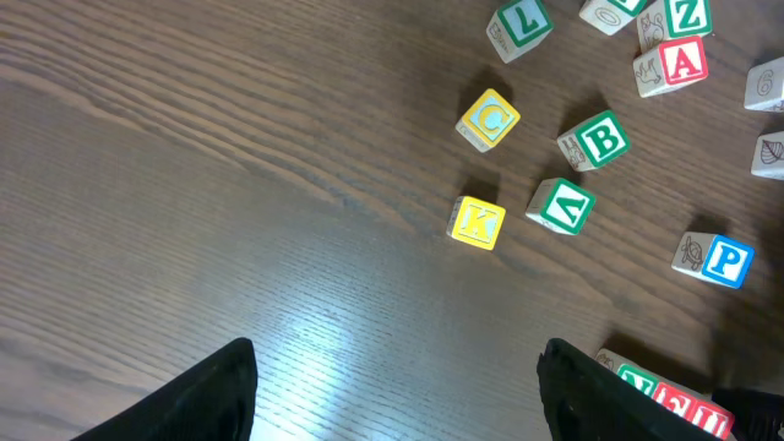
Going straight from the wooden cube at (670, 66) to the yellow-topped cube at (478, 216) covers 0.165 m.
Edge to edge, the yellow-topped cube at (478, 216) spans 0.033 m.
